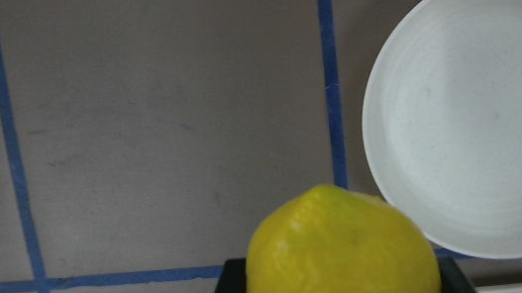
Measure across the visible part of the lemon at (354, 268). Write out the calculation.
Actual size ≈ 5.5 cm
Opposite edges: (247, 268), (437, 268)
Size in the image = 437 - 247 = 190 px
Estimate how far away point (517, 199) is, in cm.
34.1
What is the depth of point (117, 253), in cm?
35.4
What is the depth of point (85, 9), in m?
0.324
